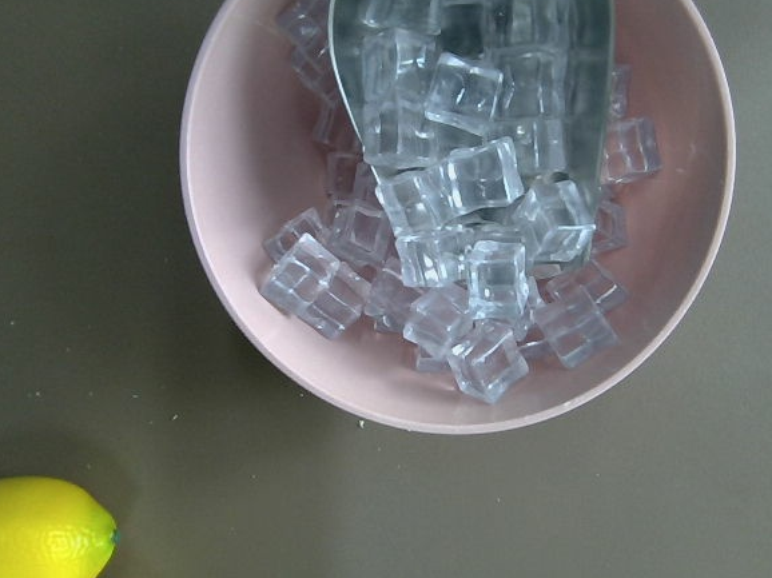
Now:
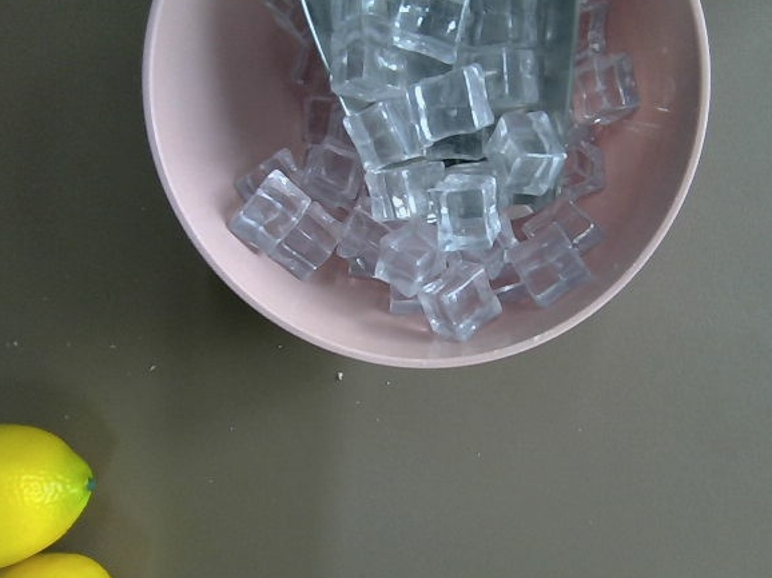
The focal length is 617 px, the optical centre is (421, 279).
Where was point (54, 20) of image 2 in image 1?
[77, 75]
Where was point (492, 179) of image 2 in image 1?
[521, 247]
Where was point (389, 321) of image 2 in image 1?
[415, 379]
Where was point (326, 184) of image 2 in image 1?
[356, 248]
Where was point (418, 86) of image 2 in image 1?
[451, 161]
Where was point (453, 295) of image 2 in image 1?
[482, 359]
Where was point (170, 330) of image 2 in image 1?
[192, 380]
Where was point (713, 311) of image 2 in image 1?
[729, 358]
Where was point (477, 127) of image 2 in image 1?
[509, 201]
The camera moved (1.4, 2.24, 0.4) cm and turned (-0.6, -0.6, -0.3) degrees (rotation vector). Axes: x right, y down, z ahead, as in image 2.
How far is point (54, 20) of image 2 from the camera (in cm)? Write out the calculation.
Match in image 1: (77, 75)
Lens distortion: small
Without the rotation = (77, 75) rotated by (0.6, 0.6, 0.3) degrees = (85, 67)
Disparity in y = 67 - 20 = 47 px
Pixels from centre = 67 - 279 = -212 px
Depth = (focal length * move down - pixels from centre * move ahead) / disparity = (617 * 2.24 - (-212) * 0.4) / 47 = (1382.08 - (-84.8)) / 47 = 1466.88 / 47 = 31.2 cm
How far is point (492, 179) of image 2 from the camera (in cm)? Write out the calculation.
Match in image 1: (521, 247)
Lens distortion: small
Without the rotation = (521, 247) rotated by (0.6, 0.6, 0.3) degrees = (528, 241)
Disparity in y = 241 - 179 = 62 px
Pixels from centre = 241 - 279 = -38 px
Depth = (focal length * move down - pixels from centre * move ahead) / disparity = (617 * 2.24 - (-38) * 0.4) / 62 = (1382.08 - (-15.2)) / 62 = 1397.28 / 62 = 22.5 cm
